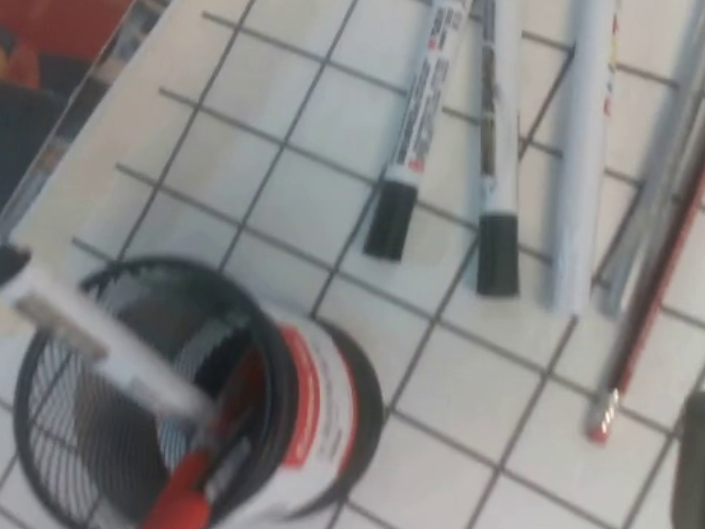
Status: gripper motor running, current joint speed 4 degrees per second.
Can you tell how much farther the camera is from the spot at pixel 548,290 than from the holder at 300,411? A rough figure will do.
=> about 51 millimeters
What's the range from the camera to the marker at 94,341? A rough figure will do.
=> about 277 millimeters
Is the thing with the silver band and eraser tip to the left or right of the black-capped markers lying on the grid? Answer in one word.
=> Right
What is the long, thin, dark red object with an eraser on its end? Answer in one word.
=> Pencil
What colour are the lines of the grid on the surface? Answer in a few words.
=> Dark grey or black
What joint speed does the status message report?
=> The reported joint speed is 4 degrees per second.
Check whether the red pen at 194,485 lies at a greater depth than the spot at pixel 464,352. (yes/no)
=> no
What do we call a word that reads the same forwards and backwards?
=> A word that reads the same both ways is called a palindrome.
